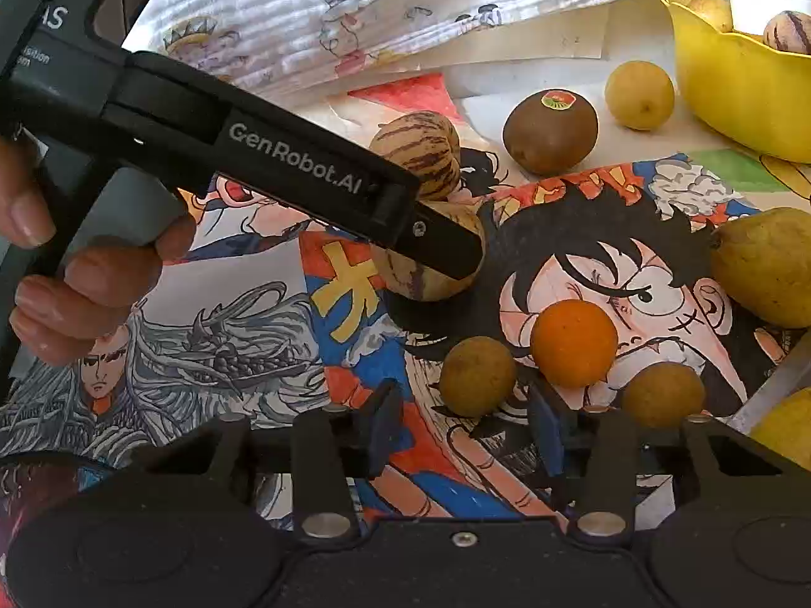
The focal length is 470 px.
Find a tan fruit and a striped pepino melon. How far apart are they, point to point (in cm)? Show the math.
Tan fruit: pixel (639, 89), depth ≈ 30.6 cm
Striped pepino melon: pixel (422, 140), depth ≈ 23.0 cm
Gap in the image plane ≈ 16.3 cm
Depth gap = 30.6 − 23.0 = 7.6 cm
Total distance = √(gap in the image plane² + depth gap²) = √(16.3² + 7.6²) = 18.0 cm
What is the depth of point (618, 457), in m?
0.077
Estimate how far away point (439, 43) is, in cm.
31.6
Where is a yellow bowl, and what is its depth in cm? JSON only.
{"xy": [803, 109], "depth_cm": 24.6}
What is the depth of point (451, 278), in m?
0.189
